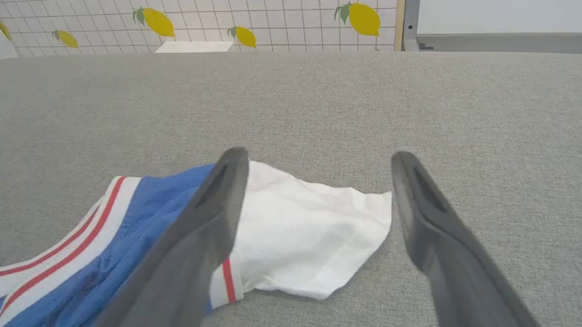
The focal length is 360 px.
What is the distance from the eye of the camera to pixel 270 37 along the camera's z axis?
90.9 centimetres

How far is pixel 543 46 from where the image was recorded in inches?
35.93

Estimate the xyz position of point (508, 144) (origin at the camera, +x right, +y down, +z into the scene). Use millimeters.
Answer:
(188, -16, 303)

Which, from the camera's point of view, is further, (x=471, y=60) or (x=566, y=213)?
(x=471, y=60)

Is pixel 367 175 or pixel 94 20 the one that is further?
pixel 94 20

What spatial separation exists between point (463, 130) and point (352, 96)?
110 millimetres

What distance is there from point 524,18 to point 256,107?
89.5cm

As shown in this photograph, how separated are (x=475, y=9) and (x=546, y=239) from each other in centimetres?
85.6

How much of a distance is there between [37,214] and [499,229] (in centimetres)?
33.7

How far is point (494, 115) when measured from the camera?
330 mm

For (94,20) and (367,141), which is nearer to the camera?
(367,141)

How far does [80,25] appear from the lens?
0.998 metres

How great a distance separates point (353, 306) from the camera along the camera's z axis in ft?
0.734

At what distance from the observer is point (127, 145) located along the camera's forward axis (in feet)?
1.087

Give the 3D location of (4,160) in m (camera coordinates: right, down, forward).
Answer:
(-0.263, -0.003, 0.338)

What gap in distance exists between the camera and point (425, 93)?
1.185 ft

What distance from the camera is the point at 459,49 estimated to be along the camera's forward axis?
97.3 cm

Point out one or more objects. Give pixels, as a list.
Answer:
- flat sleeve (306, 238)
